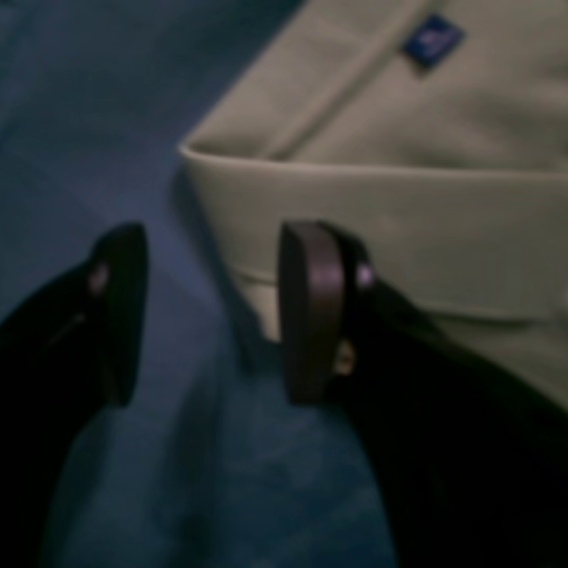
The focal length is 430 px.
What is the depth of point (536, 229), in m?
0.160
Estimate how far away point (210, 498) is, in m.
0.237
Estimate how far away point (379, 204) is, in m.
0.163
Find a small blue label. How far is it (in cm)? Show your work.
Pixel: (437, 36)
Opposite edges: (419, 27), (448, 54)
Apparent size = √((448 − 419)² + (54 − 27)²) = 40 px
Real size ≈ 1.3 cm
Distance = focal length × real size ÷ apparent size = 430 × 1.3 ÷ 40 = 14.0 cm
